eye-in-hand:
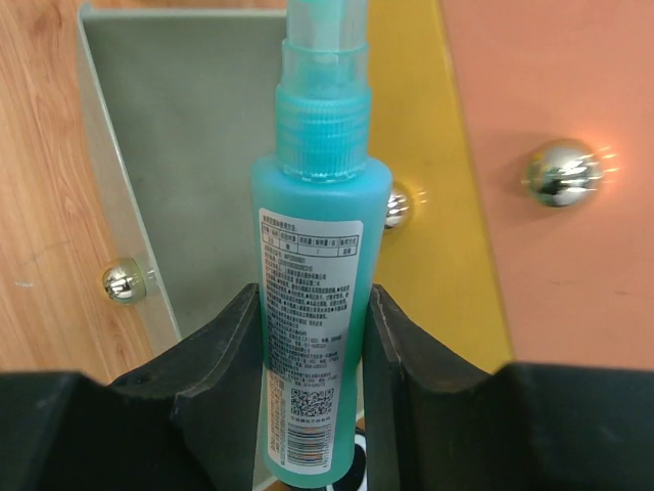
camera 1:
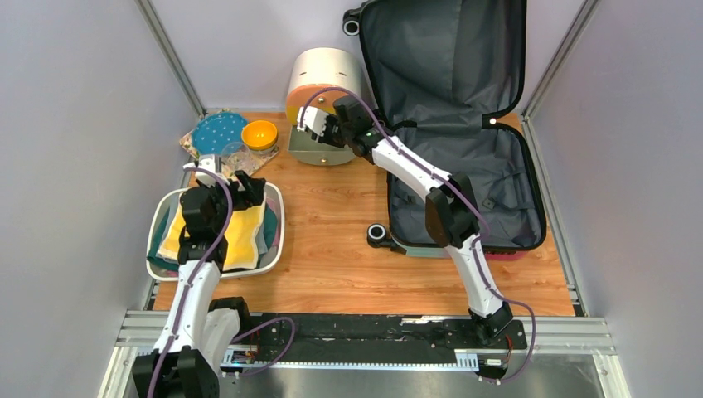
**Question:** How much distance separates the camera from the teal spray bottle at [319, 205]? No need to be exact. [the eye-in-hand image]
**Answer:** It's 93 mm away.

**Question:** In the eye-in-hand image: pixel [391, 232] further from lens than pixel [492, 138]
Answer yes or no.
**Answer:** Yes

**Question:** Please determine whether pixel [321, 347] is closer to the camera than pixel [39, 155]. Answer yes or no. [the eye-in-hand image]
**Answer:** Yes

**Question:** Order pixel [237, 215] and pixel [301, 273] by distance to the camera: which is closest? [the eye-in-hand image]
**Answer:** Should be pixel [301, 273].

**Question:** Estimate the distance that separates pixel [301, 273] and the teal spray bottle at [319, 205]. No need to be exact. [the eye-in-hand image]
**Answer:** About 18 mm, straight-line.

